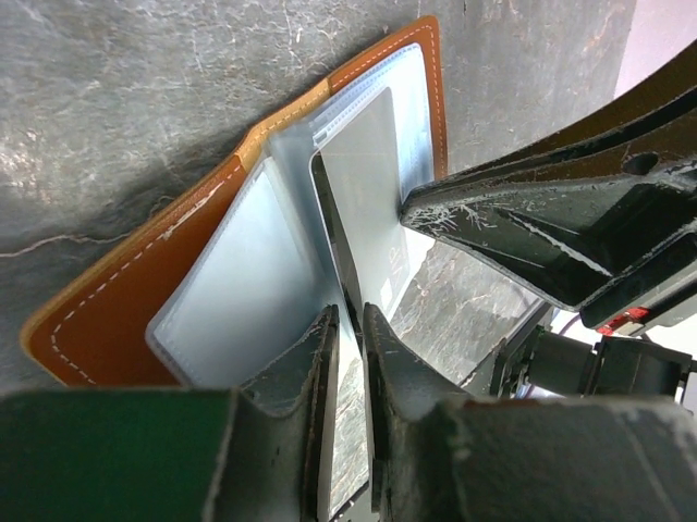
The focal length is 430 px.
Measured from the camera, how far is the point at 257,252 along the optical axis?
0.375 feet

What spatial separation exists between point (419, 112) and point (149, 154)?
0.343 ft

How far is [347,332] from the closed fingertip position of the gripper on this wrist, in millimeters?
19

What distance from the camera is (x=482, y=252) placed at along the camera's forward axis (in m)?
0.171

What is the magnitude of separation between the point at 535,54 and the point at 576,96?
0.509 feet

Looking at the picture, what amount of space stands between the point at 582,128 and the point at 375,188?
76 mm

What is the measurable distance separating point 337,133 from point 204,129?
1.49 inches

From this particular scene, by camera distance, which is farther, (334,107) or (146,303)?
(334,107)

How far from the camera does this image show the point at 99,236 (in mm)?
89

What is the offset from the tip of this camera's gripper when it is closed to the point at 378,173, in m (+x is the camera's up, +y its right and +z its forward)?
(0.051, 0.010, 0.000)

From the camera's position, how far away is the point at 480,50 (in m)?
0.214

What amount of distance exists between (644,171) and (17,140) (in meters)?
0.156

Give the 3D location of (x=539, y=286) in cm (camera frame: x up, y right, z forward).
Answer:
(-1.0, 7.3, 16.9)

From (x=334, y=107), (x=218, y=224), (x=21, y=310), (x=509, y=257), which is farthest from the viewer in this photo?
(x=509, y=257)

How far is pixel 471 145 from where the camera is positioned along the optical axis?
0.765ft

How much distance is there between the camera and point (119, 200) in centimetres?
9.1

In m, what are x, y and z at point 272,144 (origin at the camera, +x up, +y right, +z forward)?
(0.032, -0.022, 0.115)

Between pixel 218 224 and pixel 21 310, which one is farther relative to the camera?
pixel 218 224

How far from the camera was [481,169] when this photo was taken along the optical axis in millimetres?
159

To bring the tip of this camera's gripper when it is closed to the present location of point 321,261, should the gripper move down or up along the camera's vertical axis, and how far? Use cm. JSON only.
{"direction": "up", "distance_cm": 2.0}

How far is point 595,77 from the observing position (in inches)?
18.04

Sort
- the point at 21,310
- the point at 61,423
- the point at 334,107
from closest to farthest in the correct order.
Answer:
the point at 61,423
the point at 21,310
the point at 334,107

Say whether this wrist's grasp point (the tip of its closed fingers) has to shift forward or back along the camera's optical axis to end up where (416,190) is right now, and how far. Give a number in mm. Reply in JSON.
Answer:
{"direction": "forward", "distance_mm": 19}

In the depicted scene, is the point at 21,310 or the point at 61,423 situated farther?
the point at 21,310

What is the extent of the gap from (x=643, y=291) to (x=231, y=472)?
0.155 metres

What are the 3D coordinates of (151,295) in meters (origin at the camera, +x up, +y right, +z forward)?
(-0.007, -0.046, 0.096)

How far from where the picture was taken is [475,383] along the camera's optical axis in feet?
1.177
